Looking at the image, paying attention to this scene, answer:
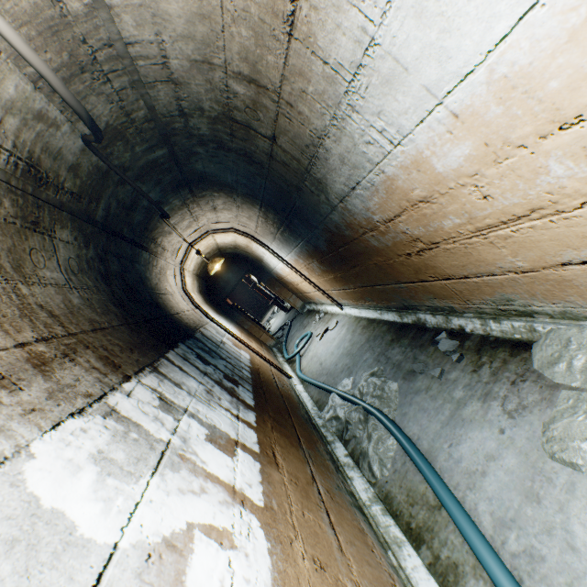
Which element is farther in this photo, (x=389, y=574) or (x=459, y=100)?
(x=389, y=574)

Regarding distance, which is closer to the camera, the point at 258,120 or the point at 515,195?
the point at 515,195

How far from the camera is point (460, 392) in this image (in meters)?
2.24

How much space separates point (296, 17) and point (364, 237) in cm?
159

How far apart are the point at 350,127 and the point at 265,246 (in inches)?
155

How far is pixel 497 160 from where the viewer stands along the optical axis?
1172 mm

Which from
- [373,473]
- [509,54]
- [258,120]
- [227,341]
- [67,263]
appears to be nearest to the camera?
[509,54]

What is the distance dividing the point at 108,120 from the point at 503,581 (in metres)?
3.15

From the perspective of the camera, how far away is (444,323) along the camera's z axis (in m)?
2.83

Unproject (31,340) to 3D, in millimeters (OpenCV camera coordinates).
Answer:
(-1035, 187, 1160)

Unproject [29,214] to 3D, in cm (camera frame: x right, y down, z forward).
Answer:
(-140, -42, 155)

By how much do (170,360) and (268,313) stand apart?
16.4 meters

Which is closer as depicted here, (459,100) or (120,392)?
(459,100)

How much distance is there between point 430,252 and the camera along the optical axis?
6.75 feet

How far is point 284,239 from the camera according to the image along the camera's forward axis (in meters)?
4.29

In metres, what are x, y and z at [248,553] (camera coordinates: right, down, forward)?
(-0.15, 0.86, 0.97)

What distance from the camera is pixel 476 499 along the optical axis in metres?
1.66

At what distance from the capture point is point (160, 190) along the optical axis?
2.98m

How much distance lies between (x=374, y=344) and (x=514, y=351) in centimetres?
190

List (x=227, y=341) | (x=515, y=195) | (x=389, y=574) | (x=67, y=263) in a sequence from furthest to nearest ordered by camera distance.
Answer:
1. (x=227, y=341)
2. (x=67, y=263)
3. (x=389, y=574)
4. (x=515, y=195)

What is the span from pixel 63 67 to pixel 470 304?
2898 millimetres

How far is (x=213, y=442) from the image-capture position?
1463 millimetres

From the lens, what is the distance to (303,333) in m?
7.55
